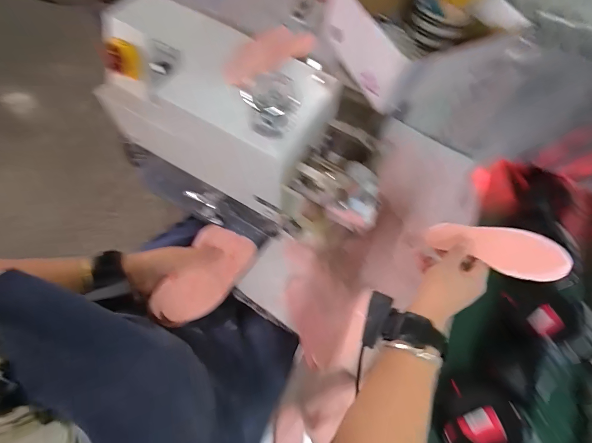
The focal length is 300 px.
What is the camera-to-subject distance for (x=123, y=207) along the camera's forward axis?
1487mm

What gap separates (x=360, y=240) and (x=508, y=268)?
0.276 metres

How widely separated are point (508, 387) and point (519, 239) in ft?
0.924

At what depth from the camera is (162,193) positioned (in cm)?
71.8

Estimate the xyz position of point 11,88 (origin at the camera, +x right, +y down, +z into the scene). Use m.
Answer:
(-1.704, -0.794, 1.770)

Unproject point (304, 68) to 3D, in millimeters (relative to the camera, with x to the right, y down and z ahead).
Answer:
(13, -230, 442)

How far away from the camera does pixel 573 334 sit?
0.579 meters

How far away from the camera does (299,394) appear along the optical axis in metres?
0.514

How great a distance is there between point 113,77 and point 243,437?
0.616m

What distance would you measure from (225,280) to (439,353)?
0.298m

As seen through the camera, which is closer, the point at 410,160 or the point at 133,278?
the point at 133,278

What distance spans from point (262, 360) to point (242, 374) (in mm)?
42

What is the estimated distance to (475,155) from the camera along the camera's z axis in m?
0.718

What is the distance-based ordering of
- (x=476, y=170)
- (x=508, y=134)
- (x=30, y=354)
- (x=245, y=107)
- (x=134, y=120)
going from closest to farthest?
(x=30, y=354)
(x=245, y=107)
(x=134, y=120)
(x=508, y=134)
(x=476, y=170)

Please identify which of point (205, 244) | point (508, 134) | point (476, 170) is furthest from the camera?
point (476, 170)

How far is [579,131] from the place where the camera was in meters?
0.579

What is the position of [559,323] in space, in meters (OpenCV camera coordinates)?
(0.493, 0.192, 0.553)

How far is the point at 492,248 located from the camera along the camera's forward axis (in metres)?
0.404

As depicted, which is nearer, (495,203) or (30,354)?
(30,354)

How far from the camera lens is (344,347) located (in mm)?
522

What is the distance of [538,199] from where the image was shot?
711mm

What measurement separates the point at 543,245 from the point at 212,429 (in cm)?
44.4
